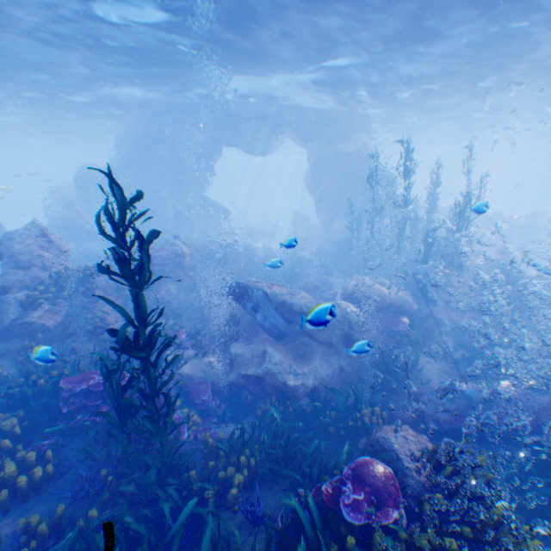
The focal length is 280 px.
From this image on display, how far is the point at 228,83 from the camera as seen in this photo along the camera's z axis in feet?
60.2

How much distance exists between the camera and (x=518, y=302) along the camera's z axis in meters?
14.4

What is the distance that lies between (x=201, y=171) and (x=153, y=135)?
15.9 ft

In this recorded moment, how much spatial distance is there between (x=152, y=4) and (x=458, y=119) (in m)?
29.9

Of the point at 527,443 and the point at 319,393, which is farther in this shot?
the point at 319,393

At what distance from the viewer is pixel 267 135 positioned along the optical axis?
26531 millimetres

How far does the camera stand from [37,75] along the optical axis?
1692 cm

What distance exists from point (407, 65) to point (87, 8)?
625 inches

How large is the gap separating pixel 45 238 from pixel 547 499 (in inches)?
653

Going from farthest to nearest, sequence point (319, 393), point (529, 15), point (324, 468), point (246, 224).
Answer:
point (246, 224)
point (529, 15)
point (319, 393)
point (324, 468)

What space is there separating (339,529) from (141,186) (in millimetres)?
28705

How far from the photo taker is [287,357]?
910 centimetres

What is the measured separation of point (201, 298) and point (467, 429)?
448 inches

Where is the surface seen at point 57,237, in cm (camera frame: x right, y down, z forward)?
(-912, -160, 1152)

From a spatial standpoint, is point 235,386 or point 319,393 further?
point 235,386

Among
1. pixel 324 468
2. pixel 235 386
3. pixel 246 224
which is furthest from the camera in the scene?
pixel 246 224

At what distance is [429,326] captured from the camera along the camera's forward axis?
40.2 feet

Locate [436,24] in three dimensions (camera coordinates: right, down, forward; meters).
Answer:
(7.01, -10.90, 11.96)

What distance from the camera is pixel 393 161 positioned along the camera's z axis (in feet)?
232

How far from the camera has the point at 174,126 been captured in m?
24.1

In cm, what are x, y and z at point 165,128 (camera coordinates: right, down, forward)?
(-961, -1285, 2412)

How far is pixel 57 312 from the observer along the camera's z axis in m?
9.88

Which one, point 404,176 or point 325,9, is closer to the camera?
point 325,9
